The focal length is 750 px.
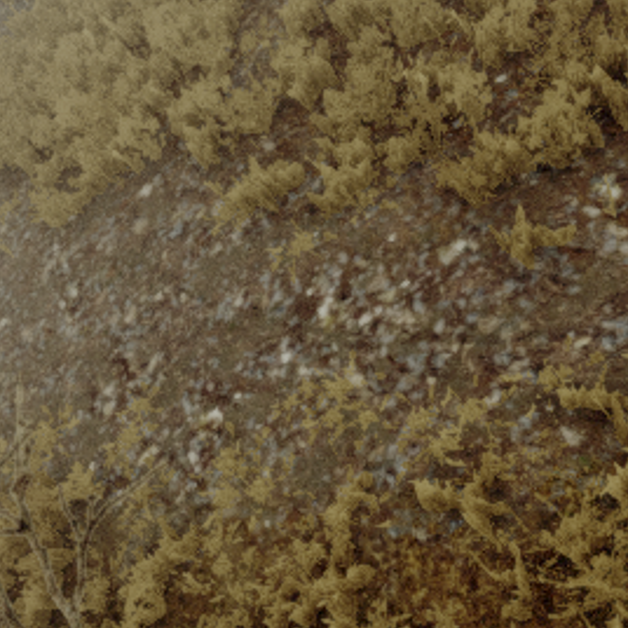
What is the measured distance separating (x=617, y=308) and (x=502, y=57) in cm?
246

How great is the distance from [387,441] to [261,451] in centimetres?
101

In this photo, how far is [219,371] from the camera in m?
6.19

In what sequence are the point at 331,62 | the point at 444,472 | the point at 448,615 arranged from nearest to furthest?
the point at 448,615 → the point at 444,472 → the point at 331,62

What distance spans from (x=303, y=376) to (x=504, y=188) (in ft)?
6.57

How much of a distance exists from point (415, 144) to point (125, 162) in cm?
357

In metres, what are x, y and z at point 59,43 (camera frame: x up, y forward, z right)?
(3.38, 9.64, -3.27)

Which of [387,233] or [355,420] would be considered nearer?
[355,420]

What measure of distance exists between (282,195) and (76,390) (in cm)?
263

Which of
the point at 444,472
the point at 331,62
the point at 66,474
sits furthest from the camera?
the point at 331,62

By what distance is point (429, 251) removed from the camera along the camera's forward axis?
5.85m

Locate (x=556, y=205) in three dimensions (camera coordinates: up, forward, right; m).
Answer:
(0.71, 5.58, 1.64)

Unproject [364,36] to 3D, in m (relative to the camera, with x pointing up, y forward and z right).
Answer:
(2.38, 7.00, 0.39)

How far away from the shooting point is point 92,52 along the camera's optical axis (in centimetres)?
940

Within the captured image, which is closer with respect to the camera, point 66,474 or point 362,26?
point 66,474

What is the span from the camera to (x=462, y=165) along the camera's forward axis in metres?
5.59

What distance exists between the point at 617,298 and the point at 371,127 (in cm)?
273

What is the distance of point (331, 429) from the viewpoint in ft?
17.8

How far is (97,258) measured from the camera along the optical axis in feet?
25.3

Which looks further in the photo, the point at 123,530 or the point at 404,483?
the point at 123,530

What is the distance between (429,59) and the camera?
22.6 feet

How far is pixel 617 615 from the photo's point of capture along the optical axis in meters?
3.85

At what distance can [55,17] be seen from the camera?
1005cm
